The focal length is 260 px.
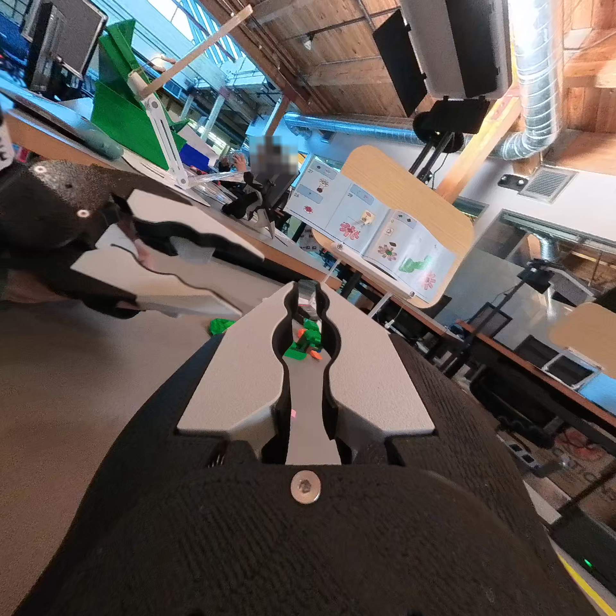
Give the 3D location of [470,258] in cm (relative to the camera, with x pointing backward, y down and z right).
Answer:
(-372.2, -71.4, 234.0)

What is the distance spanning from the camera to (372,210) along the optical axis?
1.794ft

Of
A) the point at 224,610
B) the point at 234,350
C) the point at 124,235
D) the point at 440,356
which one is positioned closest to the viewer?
the point at 224,610

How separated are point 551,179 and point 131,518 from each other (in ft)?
15.230

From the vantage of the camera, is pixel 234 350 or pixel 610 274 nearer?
pixel 234 350

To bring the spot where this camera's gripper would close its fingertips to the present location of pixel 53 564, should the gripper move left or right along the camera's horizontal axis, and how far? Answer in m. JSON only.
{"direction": "left", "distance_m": 0.043}

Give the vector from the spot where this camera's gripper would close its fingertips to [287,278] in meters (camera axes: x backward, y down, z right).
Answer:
(-0.607, -0.074, -0.061)

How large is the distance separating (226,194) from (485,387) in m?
2.238

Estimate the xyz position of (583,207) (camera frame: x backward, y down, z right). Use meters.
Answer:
(-2.954, -1.150, 3.149)

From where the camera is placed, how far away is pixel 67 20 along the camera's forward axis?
1.186 metres

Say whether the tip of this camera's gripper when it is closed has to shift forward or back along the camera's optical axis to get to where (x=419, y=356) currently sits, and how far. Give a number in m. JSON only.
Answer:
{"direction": "back", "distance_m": 0.067}

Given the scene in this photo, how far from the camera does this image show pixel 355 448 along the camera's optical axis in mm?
74

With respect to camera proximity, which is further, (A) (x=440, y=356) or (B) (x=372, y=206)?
(A) (x=440, y=356)

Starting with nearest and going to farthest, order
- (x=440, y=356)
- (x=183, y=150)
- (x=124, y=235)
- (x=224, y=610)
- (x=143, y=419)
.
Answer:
(x=224, y=610) < (x=143, y=419) < (x=124, y=235) < (x=183, y=150) < (x=440, y=356)

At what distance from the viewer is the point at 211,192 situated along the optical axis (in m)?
0.890

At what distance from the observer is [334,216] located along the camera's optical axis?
21.05 inches

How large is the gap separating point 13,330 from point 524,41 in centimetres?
292.1

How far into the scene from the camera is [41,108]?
0.393 meters

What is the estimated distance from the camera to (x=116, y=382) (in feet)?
0.627

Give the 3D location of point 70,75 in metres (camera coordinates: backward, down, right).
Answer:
(-1.231, -1.109, -1.130)

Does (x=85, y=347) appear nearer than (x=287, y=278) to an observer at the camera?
Yes

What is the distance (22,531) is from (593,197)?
4.561 metres

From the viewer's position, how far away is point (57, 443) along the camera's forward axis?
142 millimetres

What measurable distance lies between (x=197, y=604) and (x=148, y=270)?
17.0 cm

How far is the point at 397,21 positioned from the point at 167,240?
2.515ft

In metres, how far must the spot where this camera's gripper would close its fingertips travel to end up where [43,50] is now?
1.600

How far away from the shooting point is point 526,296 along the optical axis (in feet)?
10.538
